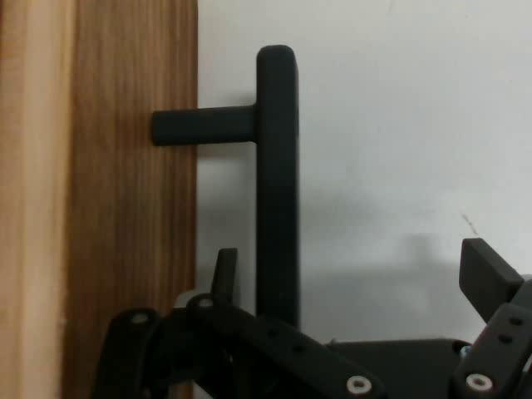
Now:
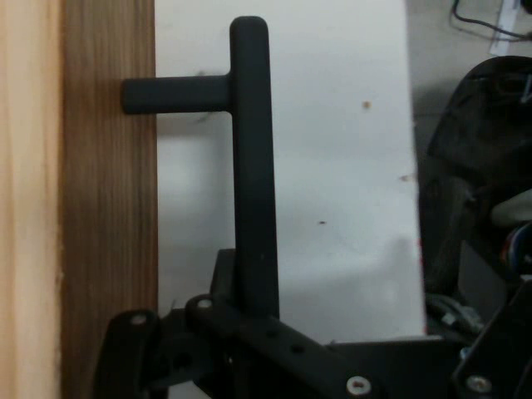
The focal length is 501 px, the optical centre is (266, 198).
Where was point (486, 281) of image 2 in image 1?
moved
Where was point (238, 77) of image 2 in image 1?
moved
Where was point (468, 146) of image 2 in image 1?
out of view
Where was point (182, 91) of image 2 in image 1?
moved
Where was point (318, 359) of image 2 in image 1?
on the gripper
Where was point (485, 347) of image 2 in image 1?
on the gripper
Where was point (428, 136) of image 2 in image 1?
out of view
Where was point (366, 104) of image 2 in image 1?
out of view
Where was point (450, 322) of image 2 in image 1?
out of view
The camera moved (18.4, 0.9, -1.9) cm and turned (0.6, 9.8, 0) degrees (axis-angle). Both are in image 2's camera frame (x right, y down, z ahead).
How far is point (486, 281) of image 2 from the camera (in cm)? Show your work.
In image 1: it moved, so can't triangulate
Depth by eye ≈ 15.9 cm
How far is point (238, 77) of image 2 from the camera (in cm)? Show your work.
In image 1: it moved, so can't triangulate
Depth by eye ≈ 17.1 cm
